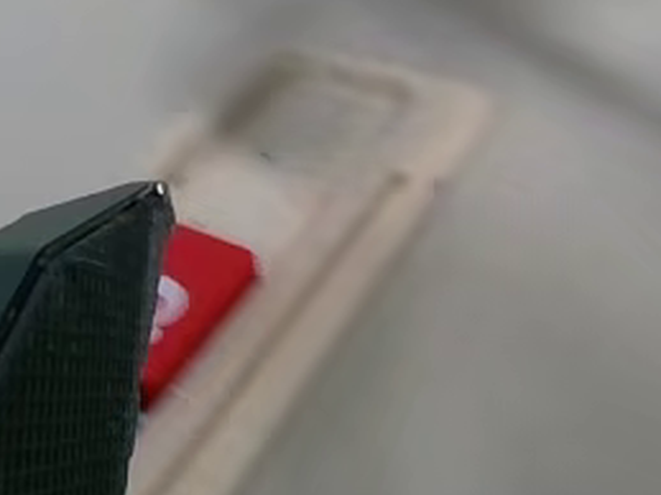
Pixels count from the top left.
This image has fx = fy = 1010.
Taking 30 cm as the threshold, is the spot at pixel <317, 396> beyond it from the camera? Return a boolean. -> false
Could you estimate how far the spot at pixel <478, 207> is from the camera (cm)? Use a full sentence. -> The camera is separated from the spot at pixel <478, 207> by 19.5 cm.
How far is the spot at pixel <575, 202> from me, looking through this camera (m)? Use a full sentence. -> From the lens, the spot at pixel <575, 202> is about 0.193 m away.
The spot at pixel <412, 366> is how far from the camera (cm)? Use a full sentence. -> The spot at pixel <412, 366> has a depth from the camera of 17.0 cm.
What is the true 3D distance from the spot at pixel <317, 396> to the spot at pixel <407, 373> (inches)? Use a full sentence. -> The spot at pixel <317, 396> and the spot at pixel <407, 373> are 0.6 in apart.
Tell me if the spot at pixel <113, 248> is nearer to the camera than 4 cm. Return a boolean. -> false
